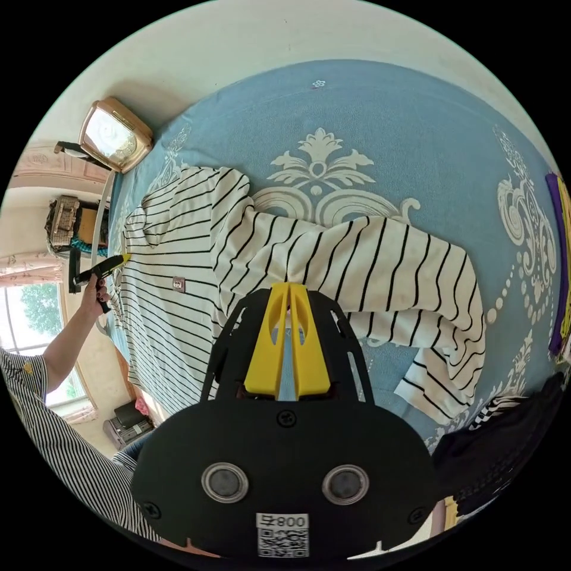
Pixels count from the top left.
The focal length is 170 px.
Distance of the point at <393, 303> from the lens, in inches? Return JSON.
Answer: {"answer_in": 6}
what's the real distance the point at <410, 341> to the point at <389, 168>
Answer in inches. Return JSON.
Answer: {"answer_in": 8}
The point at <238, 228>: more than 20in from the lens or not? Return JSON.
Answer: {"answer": false}
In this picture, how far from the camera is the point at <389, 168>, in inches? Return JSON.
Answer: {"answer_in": 5}
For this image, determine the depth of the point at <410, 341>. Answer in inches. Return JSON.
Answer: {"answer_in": 6}
